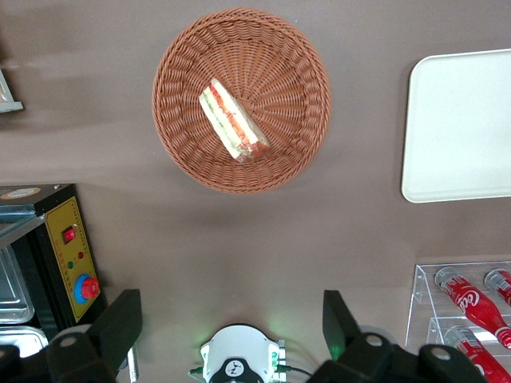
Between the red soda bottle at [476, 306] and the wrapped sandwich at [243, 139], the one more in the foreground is the wrapped sandwich.
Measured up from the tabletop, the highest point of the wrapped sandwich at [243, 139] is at 13cm.
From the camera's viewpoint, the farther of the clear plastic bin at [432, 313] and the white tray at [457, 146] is the clear plastic bin.
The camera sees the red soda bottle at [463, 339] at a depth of 60cm.
